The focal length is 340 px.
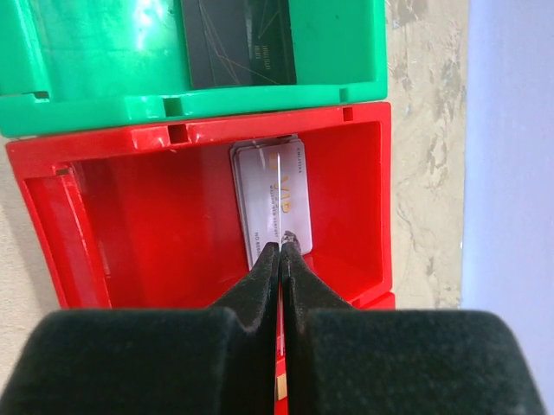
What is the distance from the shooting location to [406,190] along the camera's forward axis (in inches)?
13.57

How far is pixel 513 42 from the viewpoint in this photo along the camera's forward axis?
362 mm

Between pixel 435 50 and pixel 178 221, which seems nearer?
pixel 178 221

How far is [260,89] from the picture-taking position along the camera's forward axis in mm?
148

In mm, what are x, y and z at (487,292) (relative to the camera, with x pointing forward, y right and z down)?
(448, 273, 107)

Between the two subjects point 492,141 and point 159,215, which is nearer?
point 159,215

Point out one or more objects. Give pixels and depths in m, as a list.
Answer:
- pale card (273, 194): 0.243 m

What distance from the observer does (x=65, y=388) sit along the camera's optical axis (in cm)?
3.0

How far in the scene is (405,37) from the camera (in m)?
0.307

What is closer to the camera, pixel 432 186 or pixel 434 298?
pixel 432 186

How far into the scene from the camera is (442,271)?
1.353ft

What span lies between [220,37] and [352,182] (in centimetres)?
11.9

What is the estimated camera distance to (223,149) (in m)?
0.221

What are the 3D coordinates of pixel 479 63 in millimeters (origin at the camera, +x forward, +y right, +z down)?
(384, 225, -170)

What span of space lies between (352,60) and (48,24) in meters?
0.154

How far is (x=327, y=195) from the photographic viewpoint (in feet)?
0.793

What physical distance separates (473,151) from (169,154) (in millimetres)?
365

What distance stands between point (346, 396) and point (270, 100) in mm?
139
